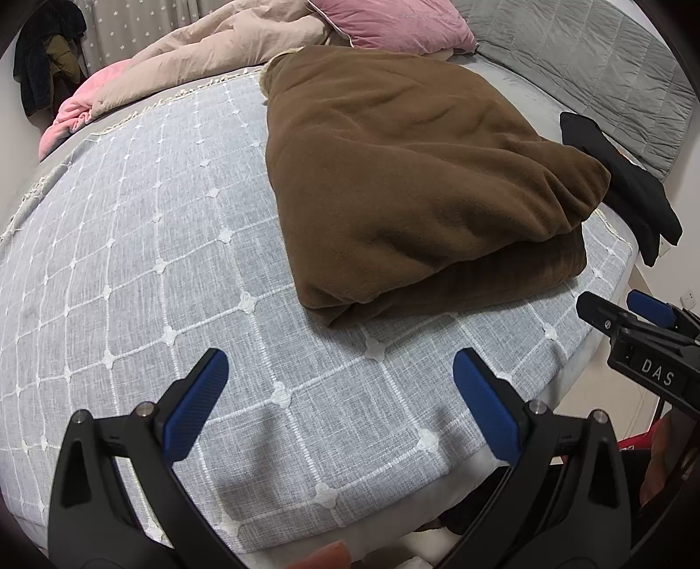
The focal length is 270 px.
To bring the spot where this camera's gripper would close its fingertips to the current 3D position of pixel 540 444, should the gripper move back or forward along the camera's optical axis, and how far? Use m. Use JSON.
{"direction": "back", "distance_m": 0.084}

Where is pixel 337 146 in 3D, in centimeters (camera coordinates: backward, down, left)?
(-14.9, -8.1, 0.2)

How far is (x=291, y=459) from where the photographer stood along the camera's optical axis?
0.452 feet

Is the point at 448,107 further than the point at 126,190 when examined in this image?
No

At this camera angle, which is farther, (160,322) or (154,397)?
(160,322)

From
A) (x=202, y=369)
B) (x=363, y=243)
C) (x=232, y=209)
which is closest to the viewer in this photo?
(x=202, y=369)

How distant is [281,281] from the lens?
202mm

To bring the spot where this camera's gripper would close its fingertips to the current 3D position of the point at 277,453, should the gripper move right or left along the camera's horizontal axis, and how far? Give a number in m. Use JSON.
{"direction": "left", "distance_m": 0.039}

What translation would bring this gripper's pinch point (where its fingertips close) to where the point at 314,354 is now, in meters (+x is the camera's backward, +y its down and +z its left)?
(-0.045, 0.015, 0.017)

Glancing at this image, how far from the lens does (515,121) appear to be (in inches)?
7.44

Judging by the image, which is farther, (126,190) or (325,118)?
(126,190)

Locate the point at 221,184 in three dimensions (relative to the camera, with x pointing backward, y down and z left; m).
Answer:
(-0.255, -0.101, 0.127)

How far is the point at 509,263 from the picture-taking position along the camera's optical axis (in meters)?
0.185

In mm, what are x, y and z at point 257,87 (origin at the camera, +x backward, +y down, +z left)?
(-436, -400, 173)

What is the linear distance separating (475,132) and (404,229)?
0.140m

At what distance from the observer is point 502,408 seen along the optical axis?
6.7 centimetres

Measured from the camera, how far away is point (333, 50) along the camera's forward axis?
9.02 inches

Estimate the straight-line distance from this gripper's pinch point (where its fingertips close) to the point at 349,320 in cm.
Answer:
4.7

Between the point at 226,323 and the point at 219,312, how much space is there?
1.1 centimetres

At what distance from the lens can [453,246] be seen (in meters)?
0.138

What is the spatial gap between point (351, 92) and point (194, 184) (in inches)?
7.61

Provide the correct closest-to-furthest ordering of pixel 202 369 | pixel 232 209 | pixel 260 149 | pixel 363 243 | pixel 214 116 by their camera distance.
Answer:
pixel 202 369, pixel 363 243, pixel 232 209, pixel 260 149, pixel 214 116

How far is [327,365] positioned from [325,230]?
89 mm

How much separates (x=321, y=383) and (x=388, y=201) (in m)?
0.118

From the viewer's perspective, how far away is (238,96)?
409mm

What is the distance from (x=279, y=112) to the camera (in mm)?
193

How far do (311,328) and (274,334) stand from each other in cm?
2.7
